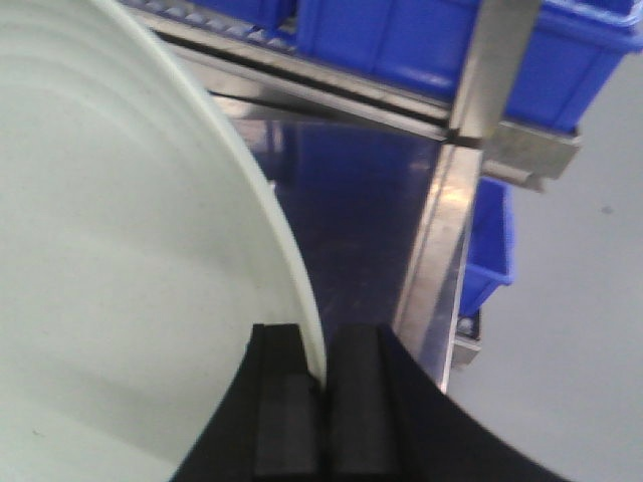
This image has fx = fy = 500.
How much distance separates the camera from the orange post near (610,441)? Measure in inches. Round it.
Not in the image.

Which is further off, the surface at (309,268) or the surface at (166,402)?
The surface at (309,268).

At which pixel can you see a steel upright post, and how far away, in inches?
(452,211), 23 inches

